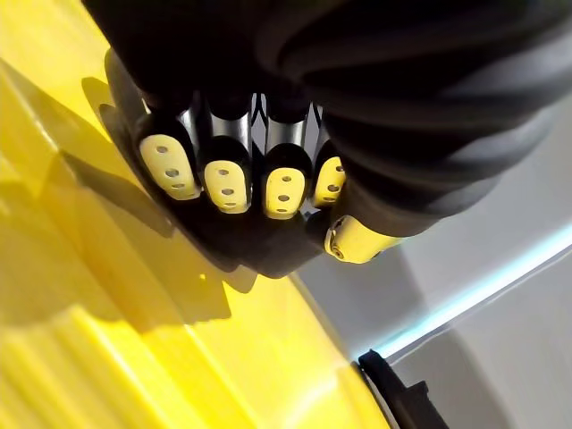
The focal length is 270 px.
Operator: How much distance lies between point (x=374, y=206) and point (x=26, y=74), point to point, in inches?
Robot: 4.9 in
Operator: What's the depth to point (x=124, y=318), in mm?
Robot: 69 mm
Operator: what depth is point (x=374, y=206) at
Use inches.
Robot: 3.4 in
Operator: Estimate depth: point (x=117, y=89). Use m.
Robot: 0.110 m
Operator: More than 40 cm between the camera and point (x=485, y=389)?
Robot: Yes
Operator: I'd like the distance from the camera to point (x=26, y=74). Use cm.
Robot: 9.2 cm
